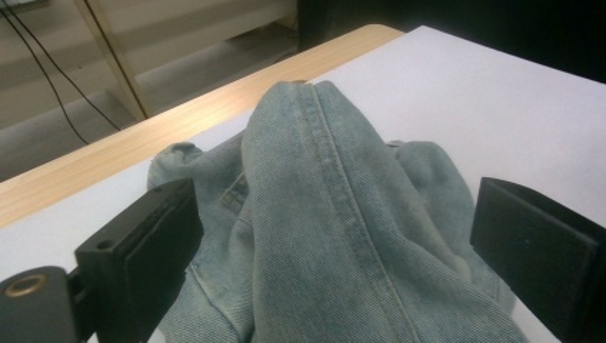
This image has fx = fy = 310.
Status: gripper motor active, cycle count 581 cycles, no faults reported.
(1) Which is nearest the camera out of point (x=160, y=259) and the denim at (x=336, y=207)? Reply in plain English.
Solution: It looks like point (x=160, y=259) is nearer.
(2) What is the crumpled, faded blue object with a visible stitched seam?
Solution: It is a piece of denim clothing or fabric.
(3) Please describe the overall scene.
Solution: A crumpled piece of faded blue denim rests on a white surface with a light wooden edge. Dark gripper fingers are visible on the left and right sides of the view. Thin dark cables can be seen in the background at the upper left.
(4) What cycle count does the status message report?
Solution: 581 cycles
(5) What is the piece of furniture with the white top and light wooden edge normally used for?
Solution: Supporting objects or work
